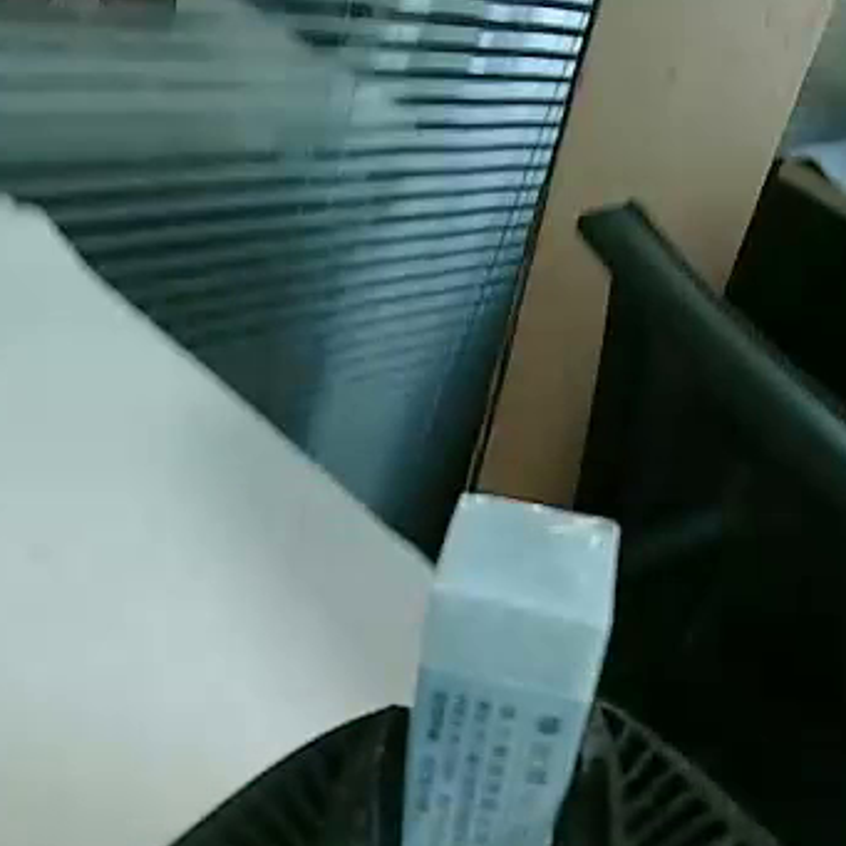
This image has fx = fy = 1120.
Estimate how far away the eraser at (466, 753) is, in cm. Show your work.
Physical size ≈ 1.8 cm
Edge pixels: (408, 741), (571, 775)
Size in the image = sqrt((571 - 408)^2 + (775 - 741)^2) = 167 px
Distance from the camera = focal length * physical size / size in the image = 1120 * 1.8 / 167 = 12.1 cm
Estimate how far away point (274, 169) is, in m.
0.906
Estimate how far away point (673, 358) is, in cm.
49.9
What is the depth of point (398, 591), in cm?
56.6
